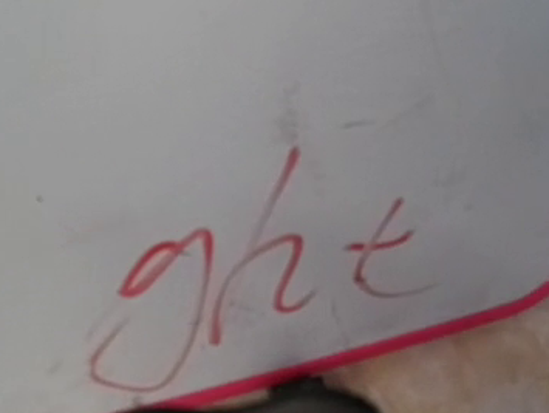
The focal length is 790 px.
Camera distance of the looping red marker scrawl seen at (254, 277), in centimeters? Tell me briefly.
I'd estimate 20.8cm.
How far into the scene is the spot at pixel (68, 92), counting from the camera, in centimeters? Tell me briefly.
Looks like 15.7cm.
More than 40cm between the camera and the spot at pixel (187, 294)? Yes or no?
No.
Determine whether the spot at pixel (503, 390) or the spot at pixel (365, 85) is closer to the camera. Tell me briefly.
Looks like the spot at pixel (365, 85).
Between the spot at pixel (455, 209) and the spot at pixel (392, 6), which is nearer the lens? Tell me briefly.
Looks like the spot at pixel (392, 6).
